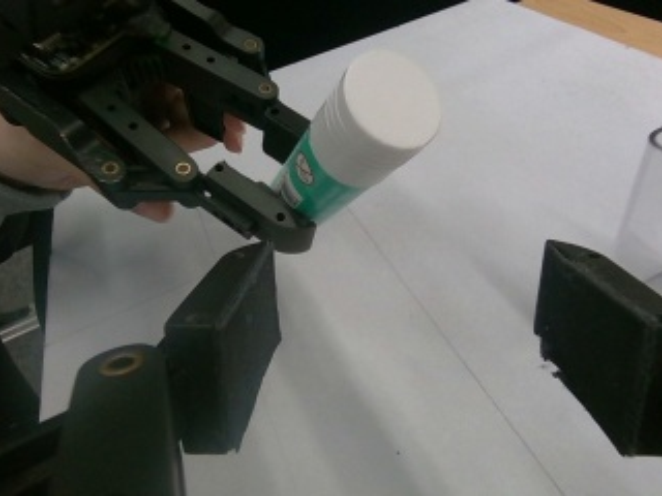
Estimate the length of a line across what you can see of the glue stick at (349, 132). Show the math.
Real span ≈ 2.5 cm
Opposite edges: (319, 112), (398, 166)
Apparent span = sqrt((398 - 319)^2 + (166 - 112)^2) = 96 px
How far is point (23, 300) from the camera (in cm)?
121.6
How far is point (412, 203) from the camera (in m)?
0.295
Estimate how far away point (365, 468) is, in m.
0.187
